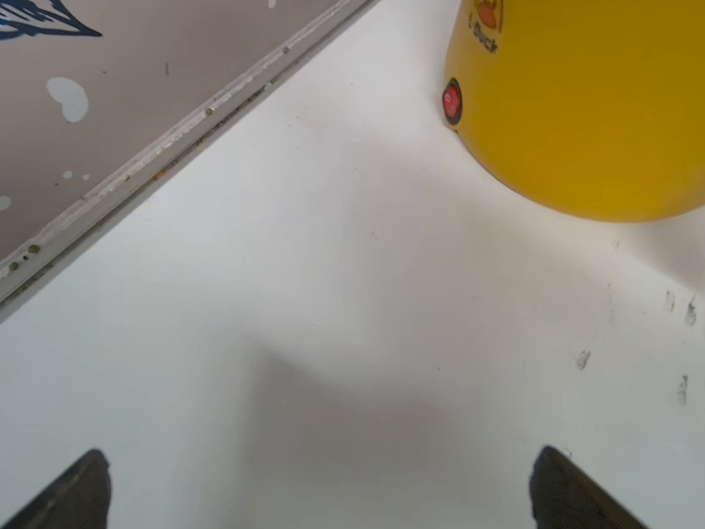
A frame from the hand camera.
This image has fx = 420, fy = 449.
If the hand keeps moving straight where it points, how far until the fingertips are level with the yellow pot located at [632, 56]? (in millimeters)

87

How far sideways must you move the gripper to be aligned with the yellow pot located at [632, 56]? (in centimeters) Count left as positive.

-10.4

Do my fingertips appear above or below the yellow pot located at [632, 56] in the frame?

below

